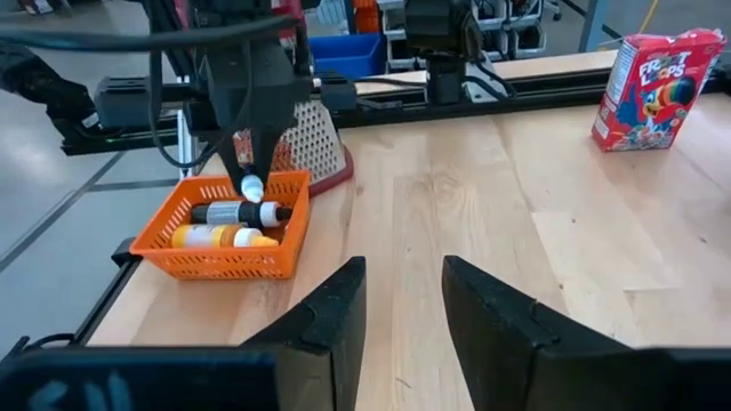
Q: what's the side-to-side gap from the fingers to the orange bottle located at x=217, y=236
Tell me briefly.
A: Just about 15.3 centimetres left.
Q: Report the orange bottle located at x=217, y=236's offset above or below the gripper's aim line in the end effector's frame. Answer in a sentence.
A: Shift 9.4 centimetres down.
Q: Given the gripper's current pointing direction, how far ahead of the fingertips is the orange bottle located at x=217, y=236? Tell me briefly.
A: 22.2 centimetres in the pointing direction.
